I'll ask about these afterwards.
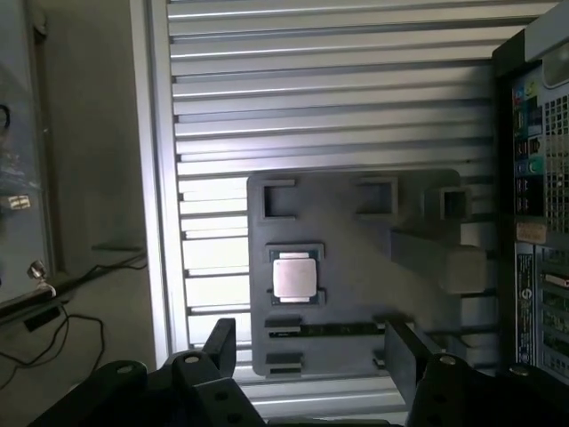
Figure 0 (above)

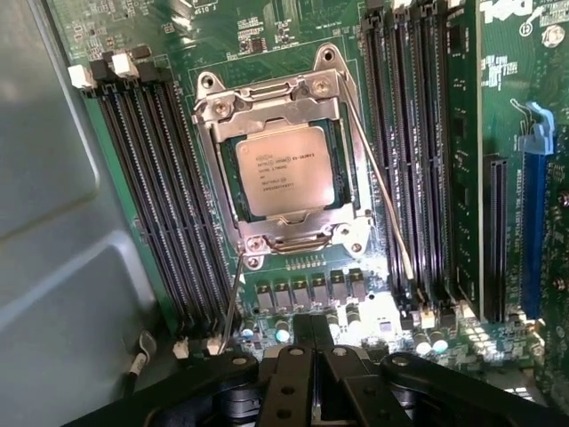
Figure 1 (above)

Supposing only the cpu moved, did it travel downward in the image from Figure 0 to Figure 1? no
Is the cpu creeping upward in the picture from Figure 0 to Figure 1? yes
